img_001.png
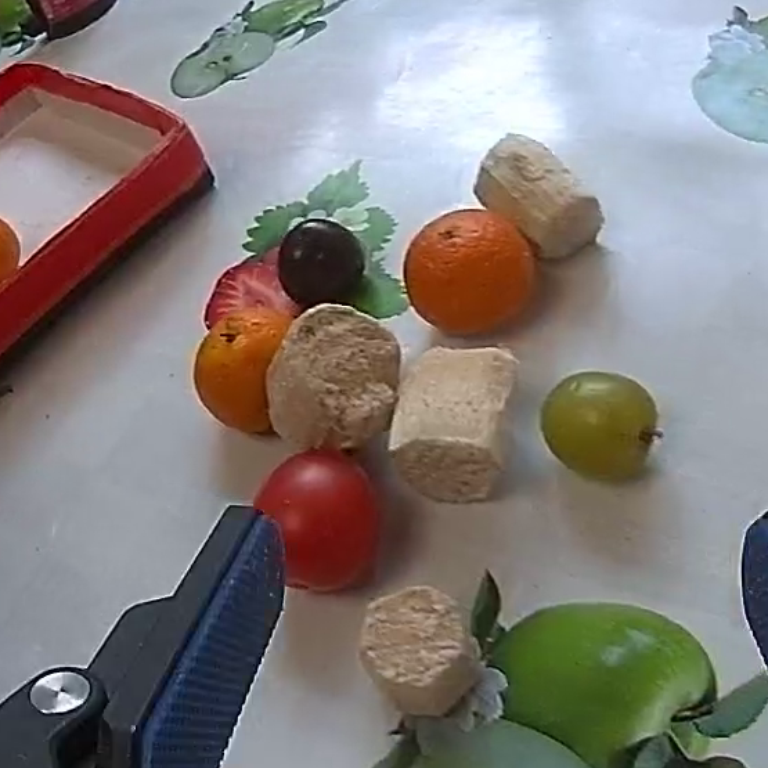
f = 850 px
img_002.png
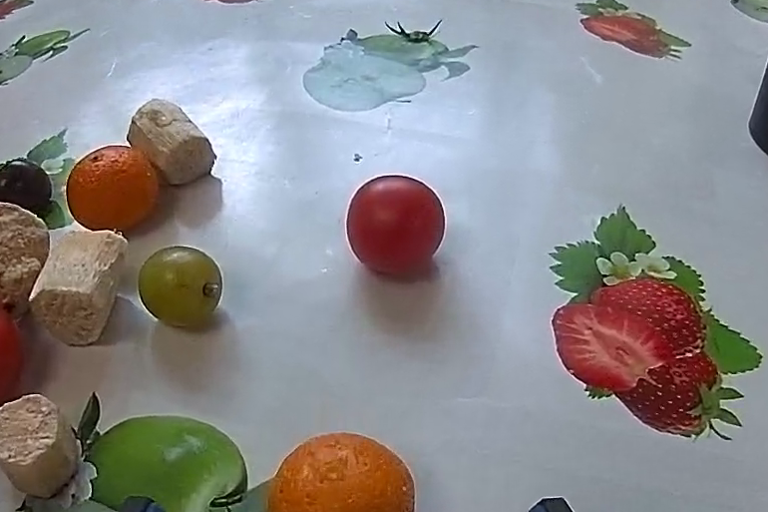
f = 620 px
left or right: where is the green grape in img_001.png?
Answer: Right.
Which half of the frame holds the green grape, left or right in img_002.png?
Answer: Left.
